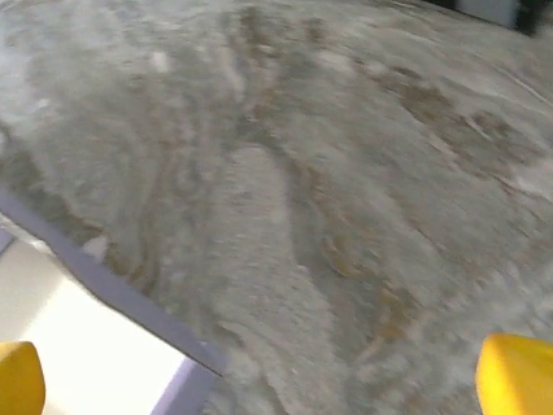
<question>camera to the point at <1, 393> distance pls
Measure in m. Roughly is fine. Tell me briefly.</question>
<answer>Along the camera's viewing axis, the point at <1, 393> is 0.08 m out.</answer>
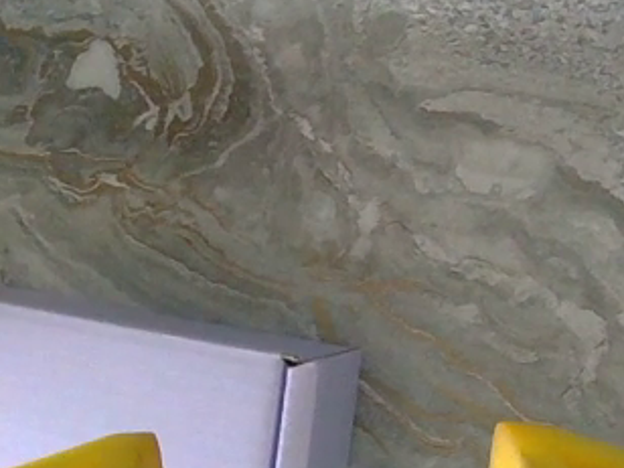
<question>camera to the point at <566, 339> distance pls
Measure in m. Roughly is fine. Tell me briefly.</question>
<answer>Along the camera's viewing axis, the point at <566, 339> is 0.19 m out.</answer>
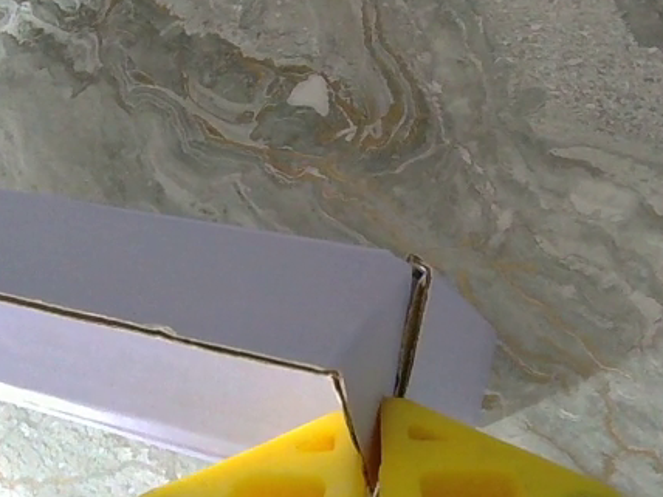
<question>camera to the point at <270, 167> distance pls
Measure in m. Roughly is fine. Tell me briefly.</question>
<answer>Along the camera's viewing axis, the point at <270, 167> is 0.28 m out.</answer>
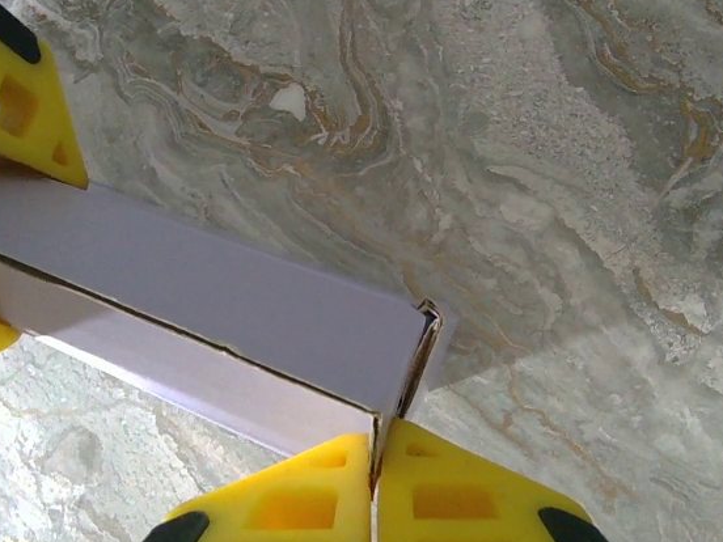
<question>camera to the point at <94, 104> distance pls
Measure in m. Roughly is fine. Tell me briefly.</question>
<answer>Along the camera's viewing axis, the point at <94, 104> is 0.29 m out.</answer>
